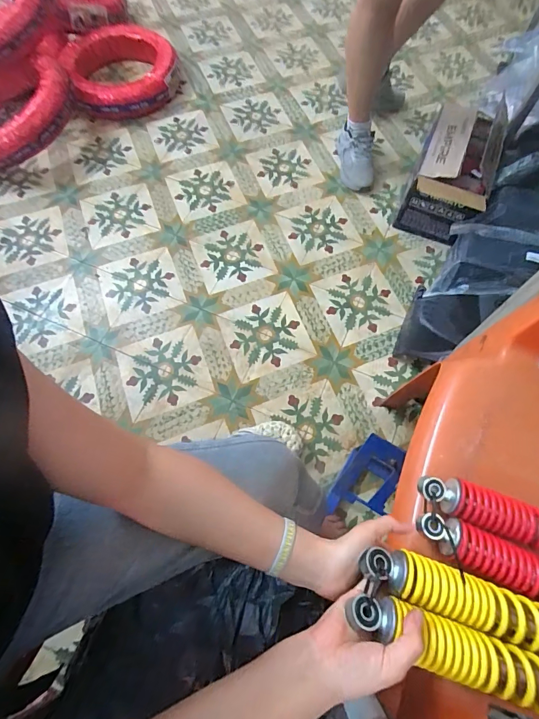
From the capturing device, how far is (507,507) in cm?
42.1

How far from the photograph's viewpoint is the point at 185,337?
1.009 metres

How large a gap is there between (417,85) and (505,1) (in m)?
0.898

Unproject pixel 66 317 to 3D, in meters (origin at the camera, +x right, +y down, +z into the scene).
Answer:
(-0.558, -0.117, 1.032)

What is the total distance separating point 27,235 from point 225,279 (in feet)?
2.058

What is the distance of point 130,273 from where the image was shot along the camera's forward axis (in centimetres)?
108.9

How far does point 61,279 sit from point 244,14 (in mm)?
1469

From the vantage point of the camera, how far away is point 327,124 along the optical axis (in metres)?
1.361

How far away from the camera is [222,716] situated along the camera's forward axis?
0.311m

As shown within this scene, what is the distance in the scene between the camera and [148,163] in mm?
1250

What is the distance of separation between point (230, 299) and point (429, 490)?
0.758m

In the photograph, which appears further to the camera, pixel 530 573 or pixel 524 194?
pixel 524 194

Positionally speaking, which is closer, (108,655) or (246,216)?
(108,655)

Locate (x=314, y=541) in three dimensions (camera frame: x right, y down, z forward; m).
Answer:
(0.047, 0.190, 0.395)

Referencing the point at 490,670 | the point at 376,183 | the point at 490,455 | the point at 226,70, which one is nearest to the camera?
the point at 490,670

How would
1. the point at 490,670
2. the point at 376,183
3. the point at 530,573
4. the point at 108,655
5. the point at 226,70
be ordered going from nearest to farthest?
1. the point at 490,670
2. the point at 530,573
3. the point at 108,655
4. the point at 376,183
5. the point at 226,70

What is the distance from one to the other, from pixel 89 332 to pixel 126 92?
34.81 inches

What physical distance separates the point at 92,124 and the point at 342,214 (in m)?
0.950

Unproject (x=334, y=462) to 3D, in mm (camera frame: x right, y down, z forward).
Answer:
(154, 243, 886)

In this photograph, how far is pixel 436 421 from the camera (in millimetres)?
501

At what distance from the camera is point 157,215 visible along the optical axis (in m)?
1.165

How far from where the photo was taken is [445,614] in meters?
0.367
